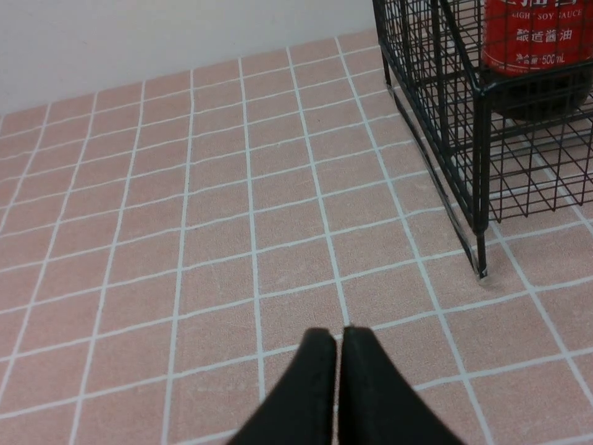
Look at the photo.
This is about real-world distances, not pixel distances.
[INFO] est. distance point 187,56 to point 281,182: 9.0 in.
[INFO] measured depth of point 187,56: 22.3 in.
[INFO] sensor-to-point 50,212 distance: 17.4 in.
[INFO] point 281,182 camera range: 16.1 in.
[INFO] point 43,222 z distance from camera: 17.0 in.
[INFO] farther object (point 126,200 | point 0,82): Point 0,82.
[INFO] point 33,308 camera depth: 14.4 in.
